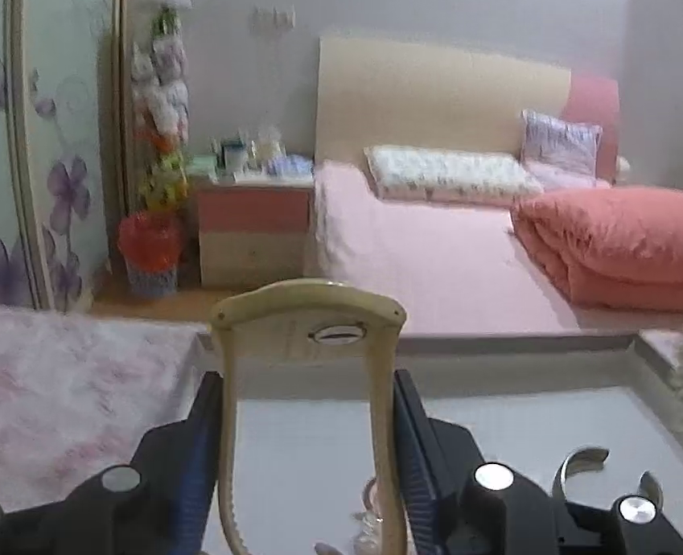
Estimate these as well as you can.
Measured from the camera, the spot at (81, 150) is 1.6 m away.
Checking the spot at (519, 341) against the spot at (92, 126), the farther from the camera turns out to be the spot at (92, 126).
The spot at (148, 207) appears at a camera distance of 2.0 m.
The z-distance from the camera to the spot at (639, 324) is 1.1 m.
